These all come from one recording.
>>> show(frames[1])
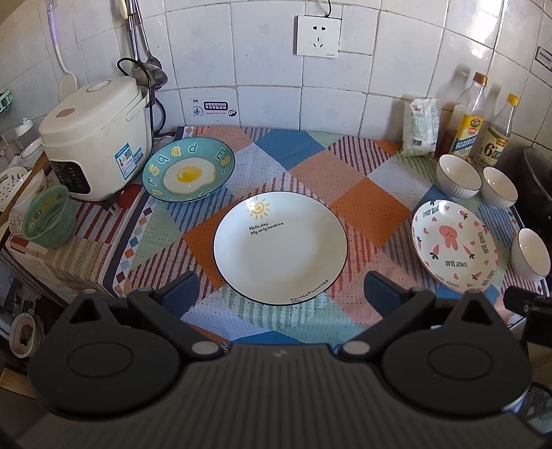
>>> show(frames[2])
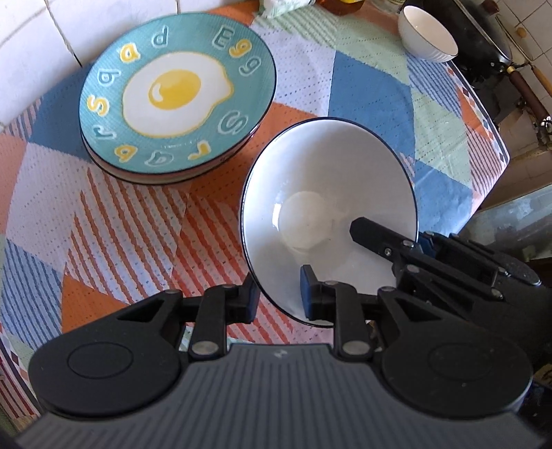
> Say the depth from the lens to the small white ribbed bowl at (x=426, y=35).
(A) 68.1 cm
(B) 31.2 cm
(B) 31.2 cm
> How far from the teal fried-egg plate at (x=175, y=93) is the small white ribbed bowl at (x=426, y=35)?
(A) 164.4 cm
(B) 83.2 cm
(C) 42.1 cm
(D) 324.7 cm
(C) 42.1 cm
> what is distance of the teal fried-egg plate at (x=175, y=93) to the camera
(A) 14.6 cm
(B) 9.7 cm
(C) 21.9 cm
(C) 21.9 cm
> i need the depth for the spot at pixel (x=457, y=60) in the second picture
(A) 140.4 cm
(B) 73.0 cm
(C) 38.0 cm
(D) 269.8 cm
(C) 38.0 cm
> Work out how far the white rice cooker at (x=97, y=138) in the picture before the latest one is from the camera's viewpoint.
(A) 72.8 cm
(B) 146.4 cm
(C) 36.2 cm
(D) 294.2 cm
(C) 36.2 cm
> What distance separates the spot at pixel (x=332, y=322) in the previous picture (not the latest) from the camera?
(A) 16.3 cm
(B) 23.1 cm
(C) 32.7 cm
(C) 32.7 cm
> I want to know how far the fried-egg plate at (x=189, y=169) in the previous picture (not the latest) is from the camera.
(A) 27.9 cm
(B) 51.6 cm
(B) 51.6 cm
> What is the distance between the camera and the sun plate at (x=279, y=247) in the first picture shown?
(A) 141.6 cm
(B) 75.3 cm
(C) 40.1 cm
(C) 40.1 cm
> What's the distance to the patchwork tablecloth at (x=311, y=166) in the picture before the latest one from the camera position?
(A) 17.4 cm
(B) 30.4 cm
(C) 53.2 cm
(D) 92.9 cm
(C) 53.2 cm
